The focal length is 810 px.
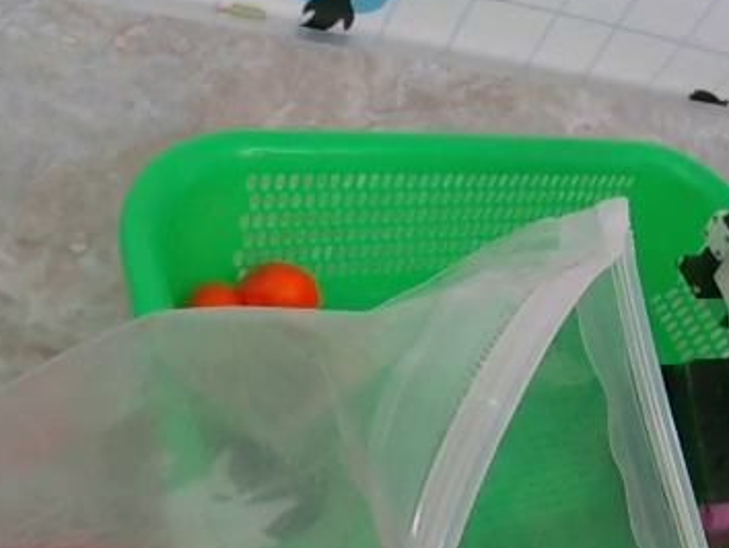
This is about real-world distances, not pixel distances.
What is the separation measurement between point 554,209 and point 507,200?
38 mm

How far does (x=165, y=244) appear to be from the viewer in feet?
1.18

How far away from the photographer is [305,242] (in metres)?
0.44

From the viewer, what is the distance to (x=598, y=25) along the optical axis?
2.297 ft

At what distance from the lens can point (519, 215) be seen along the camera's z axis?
48.1cm

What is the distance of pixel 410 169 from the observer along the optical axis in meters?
0.43

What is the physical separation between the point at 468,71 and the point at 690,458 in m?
0.41

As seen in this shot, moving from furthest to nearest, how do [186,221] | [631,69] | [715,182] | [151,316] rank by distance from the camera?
[631,69] > [715,182] > [186,221] > [151,316]

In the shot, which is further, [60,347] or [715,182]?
[715,182]

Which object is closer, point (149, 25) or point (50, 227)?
point (50, 227)

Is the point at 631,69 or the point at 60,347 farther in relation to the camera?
the point at 631,69

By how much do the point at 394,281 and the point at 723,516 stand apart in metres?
0.22

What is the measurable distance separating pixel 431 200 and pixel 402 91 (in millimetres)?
191

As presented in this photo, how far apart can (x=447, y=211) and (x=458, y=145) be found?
4.2 centimetres

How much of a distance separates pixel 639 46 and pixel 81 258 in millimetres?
527

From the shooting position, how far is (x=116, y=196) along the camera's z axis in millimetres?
472

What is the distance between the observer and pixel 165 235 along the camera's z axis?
36.1cm

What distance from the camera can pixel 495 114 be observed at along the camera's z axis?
24.93 inches

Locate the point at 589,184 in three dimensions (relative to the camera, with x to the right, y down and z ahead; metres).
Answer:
(0.136, -0.053, 0.483)

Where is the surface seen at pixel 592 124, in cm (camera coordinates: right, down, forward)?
(18.8, -12.3, 66.7)

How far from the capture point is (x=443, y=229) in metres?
0.47

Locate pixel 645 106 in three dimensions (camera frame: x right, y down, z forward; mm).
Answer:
(249, -148, 712)

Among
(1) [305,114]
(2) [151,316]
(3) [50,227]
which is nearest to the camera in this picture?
(2) [151,316]
